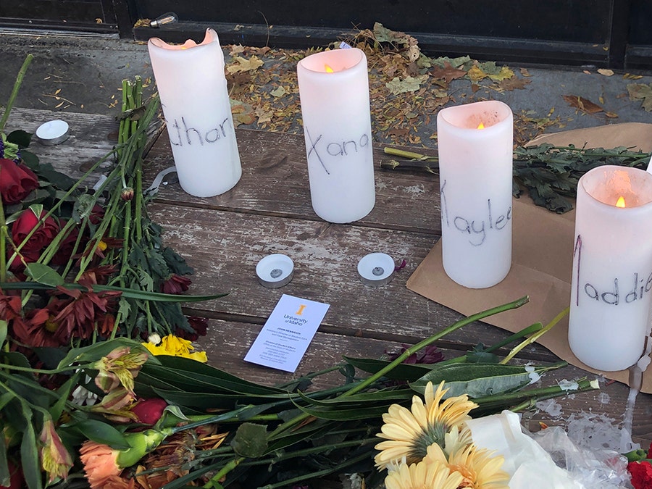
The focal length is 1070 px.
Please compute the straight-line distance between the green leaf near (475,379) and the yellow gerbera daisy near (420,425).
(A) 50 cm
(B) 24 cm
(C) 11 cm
(C)
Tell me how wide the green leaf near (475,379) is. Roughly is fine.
3 cm
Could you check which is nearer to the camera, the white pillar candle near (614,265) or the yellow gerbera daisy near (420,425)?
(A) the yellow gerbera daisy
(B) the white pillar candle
(A)
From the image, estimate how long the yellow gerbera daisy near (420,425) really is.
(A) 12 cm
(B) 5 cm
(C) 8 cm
(C)
